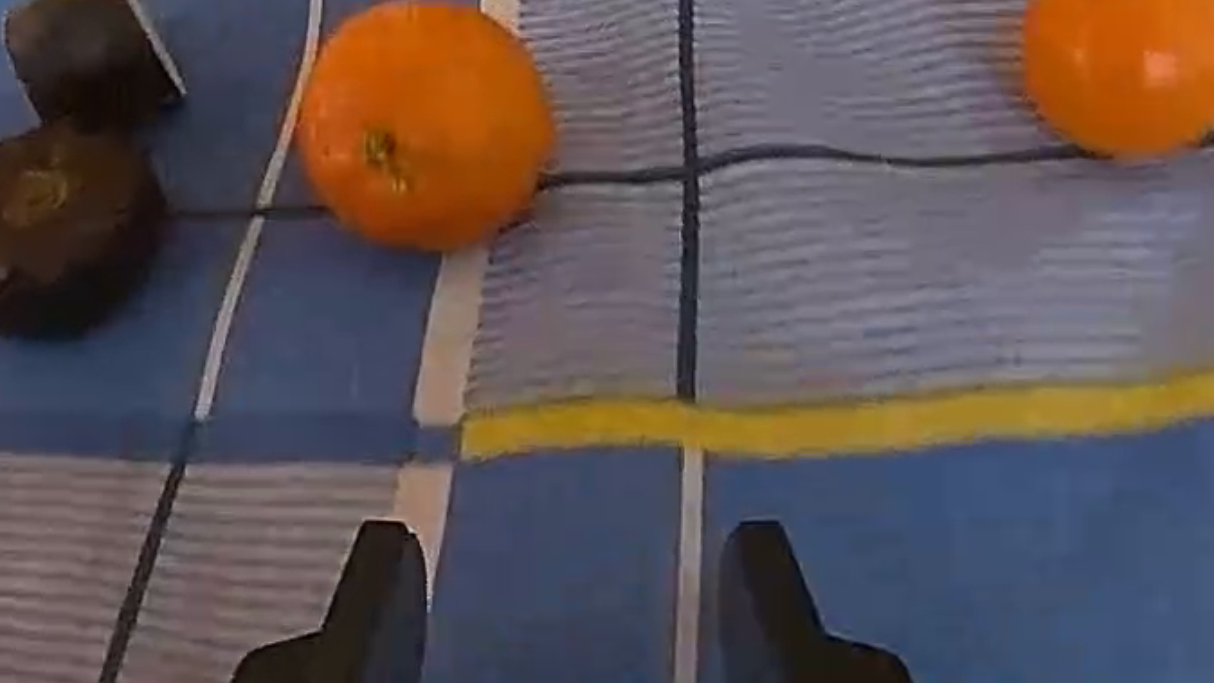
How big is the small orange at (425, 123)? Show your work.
Real size ≈ 3.9 cm
Endpoints: (304, 93), (551, 155)
Size in pixels = √((551 − 304)² + (155 − 93)²) = 255 px
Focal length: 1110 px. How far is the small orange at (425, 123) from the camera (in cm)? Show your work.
Depth = focal length × real size ÷ size in pixels = 1110 × 3.9 ÷ 255 = 17.0 cm
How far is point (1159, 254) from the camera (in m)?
0.148
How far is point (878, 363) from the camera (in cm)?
14.8
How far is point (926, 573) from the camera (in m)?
0.127
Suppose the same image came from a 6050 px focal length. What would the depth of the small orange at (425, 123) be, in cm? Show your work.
Depth = focal length × real size ÷ size in pixels = 6050 × 3.9 ÷ 255 = 92.5 cm
